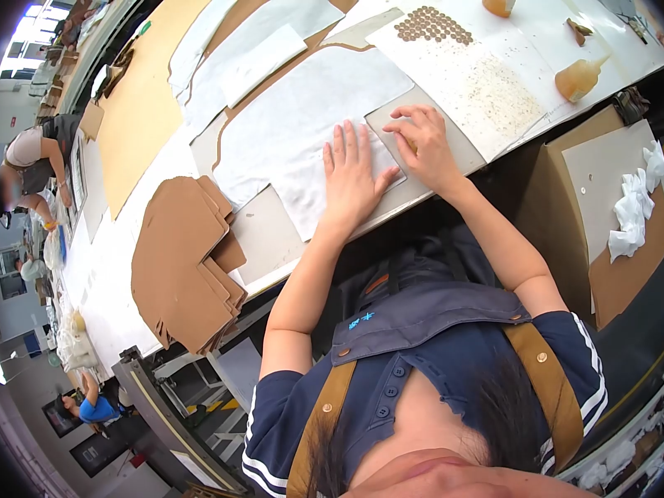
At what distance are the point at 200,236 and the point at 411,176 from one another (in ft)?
1.35

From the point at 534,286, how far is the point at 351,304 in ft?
1.32

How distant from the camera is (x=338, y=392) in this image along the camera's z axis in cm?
23.5

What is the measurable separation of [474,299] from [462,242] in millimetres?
249

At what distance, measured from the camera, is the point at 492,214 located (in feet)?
1.06

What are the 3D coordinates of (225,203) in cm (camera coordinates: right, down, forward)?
(-20.9, -8.8, 46.3)

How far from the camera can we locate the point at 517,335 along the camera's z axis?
199 mm

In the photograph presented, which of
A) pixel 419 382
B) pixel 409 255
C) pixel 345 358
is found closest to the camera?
pixel 419 382

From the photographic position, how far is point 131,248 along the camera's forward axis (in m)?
0.61

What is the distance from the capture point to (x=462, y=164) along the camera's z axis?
1.176ft

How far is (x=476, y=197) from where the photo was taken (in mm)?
329

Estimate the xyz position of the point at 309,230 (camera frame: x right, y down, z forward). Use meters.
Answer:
(-0.039, -0.031, 0.432)

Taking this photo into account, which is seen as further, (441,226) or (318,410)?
(441,226)

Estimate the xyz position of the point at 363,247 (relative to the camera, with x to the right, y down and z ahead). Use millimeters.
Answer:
(81, -4, 648)

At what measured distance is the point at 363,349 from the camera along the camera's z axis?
263 mm

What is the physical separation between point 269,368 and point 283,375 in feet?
0.12

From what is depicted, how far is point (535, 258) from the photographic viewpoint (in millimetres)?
305

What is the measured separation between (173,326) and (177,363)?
371 millimetres

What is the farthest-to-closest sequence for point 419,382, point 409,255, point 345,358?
1. point 409,255
2. point 345,358
3. point 419,382

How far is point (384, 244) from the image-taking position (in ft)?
2.04

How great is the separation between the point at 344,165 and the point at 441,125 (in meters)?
0.17
